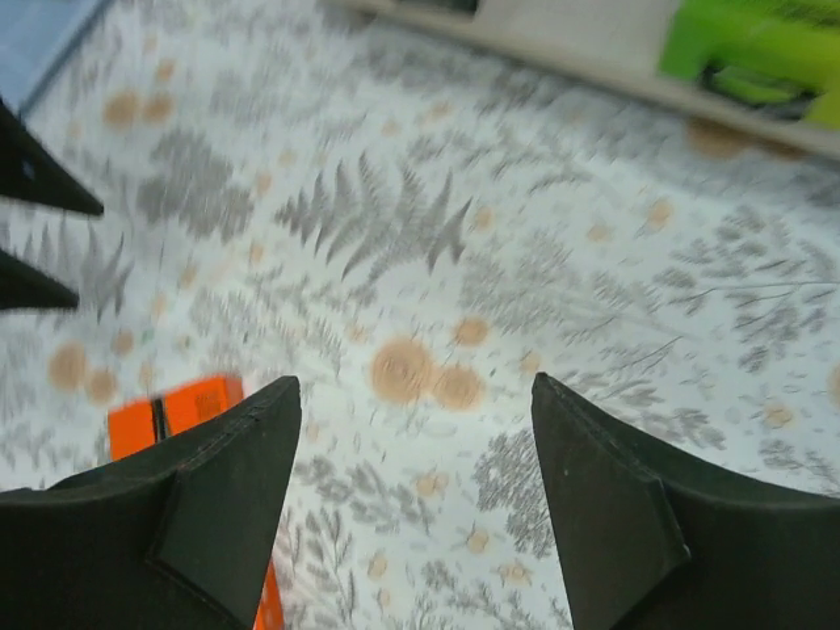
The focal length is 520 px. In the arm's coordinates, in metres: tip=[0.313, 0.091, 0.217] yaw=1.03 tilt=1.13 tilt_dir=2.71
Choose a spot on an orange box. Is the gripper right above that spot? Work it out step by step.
Orange box: at (138, 425)
Going straight down, the gripper lands at: (489, 423)
Offset right in the picture ≈ -0.252 m
Offset up in the picture ≈ -0.001 m
Picture right, in the arm's axes = (cos(yaw), sin(yaw)) = (cos(1.03), sin(1.03)) = (0.515, 0.857)
Picture up, in the arm's axes = (-sin(yaw), cos(yaw)) = (-0.857, 0.515)
Move = offset right · picture right + offset up · picture up = -0.252 · (0.515, 0.857) + (-0.001) · (-0.857, 0.515) = (-0.129, -0.216) m
New position = tip + move = (0.313, 0.091) + (-0.129, -0.216) = (0.184, -0.125) m
Distance to move = √((-0.129)² + (-0.216)²) = 0.252 m
Lined up (within 0.02 m)? 0.252 ≥ 0.02, so no
